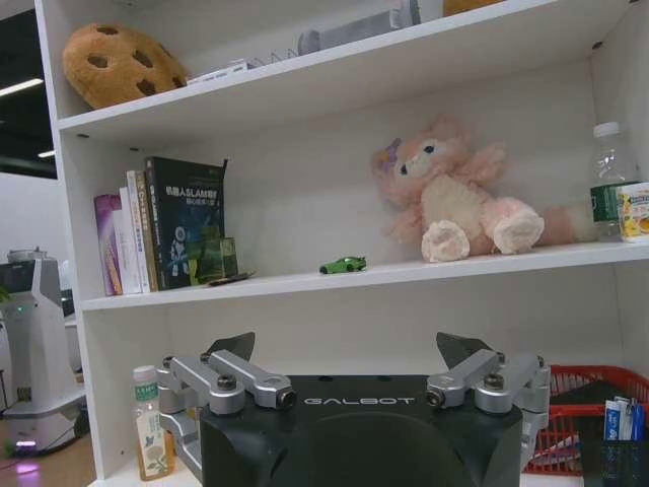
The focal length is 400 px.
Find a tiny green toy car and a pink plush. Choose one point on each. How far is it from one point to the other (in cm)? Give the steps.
Tiny green toy car: at (342, 264), depth ≈ 65.9 cm
Pink plush: at (451, 199), depth ≈ 67.6 cm
Gap in the image plane ≈ 21.7 cm
Depth gap = 67.6 - 65.9 = 1.7 cm
Straight-line distance = √(gap in the image plane² + depth gap²) = √(21.7² + 1.7²) = 21.8 cm
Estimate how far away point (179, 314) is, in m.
0.977
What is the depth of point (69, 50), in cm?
73.1
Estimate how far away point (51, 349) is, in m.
2.670
